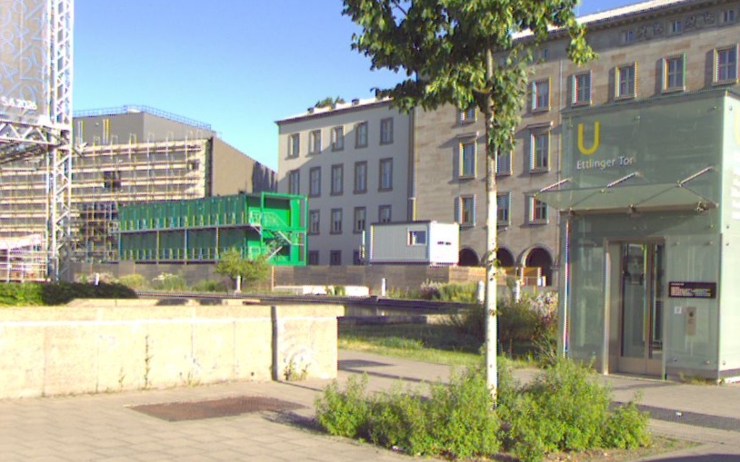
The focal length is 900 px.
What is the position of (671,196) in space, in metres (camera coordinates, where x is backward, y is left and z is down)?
(-14.04, -4.58, -0.48)

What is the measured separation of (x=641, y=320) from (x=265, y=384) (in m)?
7.75

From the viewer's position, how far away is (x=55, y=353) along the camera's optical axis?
9345 millimetres

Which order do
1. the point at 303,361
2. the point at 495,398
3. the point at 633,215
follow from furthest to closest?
the point at 633,215
the point at 303,361
the point at 495,398

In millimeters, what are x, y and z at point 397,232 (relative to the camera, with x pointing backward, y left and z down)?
(-65199, -1932, 143)

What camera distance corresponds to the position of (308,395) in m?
9.73

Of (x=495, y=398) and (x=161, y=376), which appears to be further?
(x=161, y=376)

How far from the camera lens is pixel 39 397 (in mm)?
9016

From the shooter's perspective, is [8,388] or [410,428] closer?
[410,428]

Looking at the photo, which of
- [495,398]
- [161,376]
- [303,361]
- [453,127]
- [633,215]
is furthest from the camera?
[453,127]

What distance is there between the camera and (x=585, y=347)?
49.5 ft

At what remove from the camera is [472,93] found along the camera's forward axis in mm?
8059

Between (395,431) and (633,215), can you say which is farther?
(633,215)

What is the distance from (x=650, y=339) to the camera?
1468 cm

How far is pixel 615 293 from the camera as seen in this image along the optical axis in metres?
15.0

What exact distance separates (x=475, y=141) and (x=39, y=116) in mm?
61359

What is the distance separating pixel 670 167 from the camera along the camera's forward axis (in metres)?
14.2

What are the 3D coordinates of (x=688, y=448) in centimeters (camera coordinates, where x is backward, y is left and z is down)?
(-787, -276, 183)

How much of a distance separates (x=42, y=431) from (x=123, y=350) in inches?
103

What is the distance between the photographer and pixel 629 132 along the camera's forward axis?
14682mm

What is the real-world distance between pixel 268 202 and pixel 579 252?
63965 mm

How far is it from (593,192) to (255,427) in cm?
868

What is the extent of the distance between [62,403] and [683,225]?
31.4 feet
